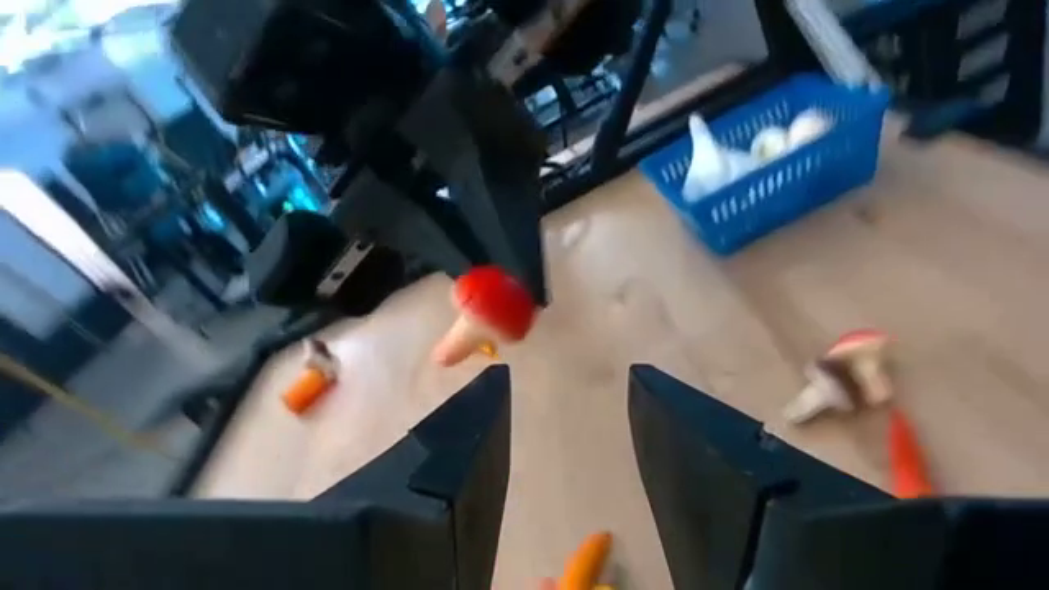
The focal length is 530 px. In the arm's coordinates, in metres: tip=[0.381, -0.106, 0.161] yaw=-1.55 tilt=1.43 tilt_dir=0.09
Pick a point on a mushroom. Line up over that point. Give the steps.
Mushroom: pixel (494, 302)
Going straight down, the gripper lands: below the image
Offset right in the image ≈ -0.020 m
Offset up in the image ≈ 0.046 m
Image right, in the arm's axes = (cos(yaw), sin(yaw)) = (cos(-1.55), sin(-1.55)) = (0.021, -1.000)
Image up, in the arm's axes = (-sin(yaw), cos(yaw)) = (1.000, 0.021)
Move = offset right × image right + offset up × image up = -0.020 × (0.021, -1.000) + 0.046 × (1.000, 0.021) = (0.046, 0.021) m
New position = tip + move = (0.381, -0.106) + (0.046, 0.021) = (0.427, -0.085) m
Length of the move = √(0.046² + 0.021²) = 0.051 m
Lined up to begin with (within 0.02 m)? 0.051 ≥ 0.02, so no
